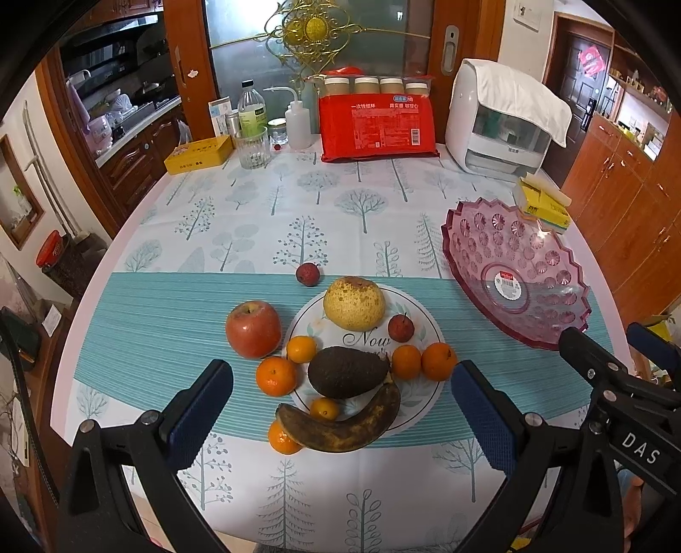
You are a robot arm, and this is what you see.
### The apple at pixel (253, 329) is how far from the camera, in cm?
It's 26.9 cm away.

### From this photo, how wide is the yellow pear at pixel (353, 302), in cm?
Roughly 7.2 cm.

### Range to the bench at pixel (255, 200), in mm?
The camera is 472 mm from the bench at pixel (255, 200).

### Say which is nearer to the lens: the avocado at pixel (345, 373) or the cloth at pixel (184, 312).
Looks like the avocado.

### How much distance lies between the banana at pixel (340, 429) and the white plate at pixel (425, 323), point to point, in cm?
It comes to 17.7 cm.

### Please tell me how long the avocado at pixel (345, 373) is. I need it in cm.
8.0 cm.

